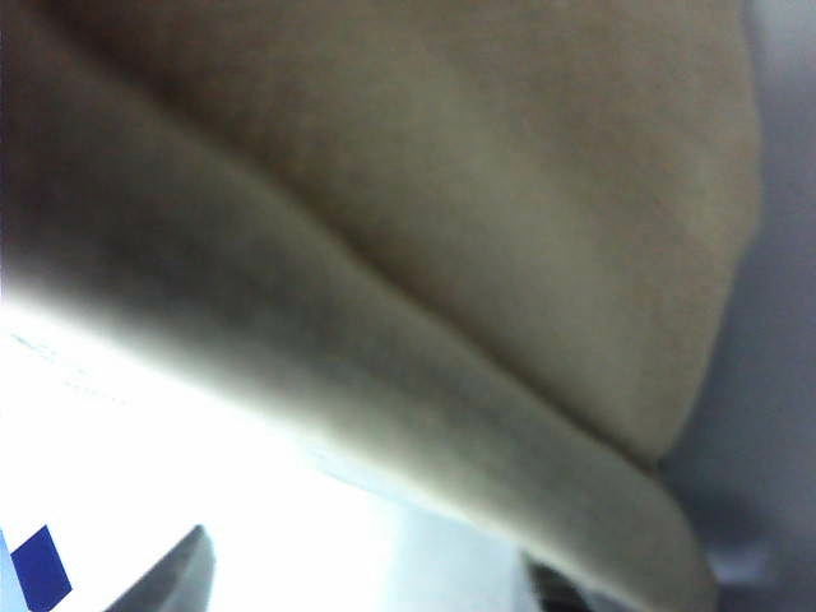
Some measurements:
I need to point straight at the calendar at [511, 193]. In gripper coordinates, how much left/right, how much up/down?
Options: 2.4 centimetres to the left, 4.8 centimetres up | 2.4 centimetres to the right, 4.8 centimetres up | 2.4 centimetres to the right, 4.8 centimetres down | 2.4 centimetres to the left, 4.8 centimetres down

2.4 centimetres to the right, 4.8 centimetres up

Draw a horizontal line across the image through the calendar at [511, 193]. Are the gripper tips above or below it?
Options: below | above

below

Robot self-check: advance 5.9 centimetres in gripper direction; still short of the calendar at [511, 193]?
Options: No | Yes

No

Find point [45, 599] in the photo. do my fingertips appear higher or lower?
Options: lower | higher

higher

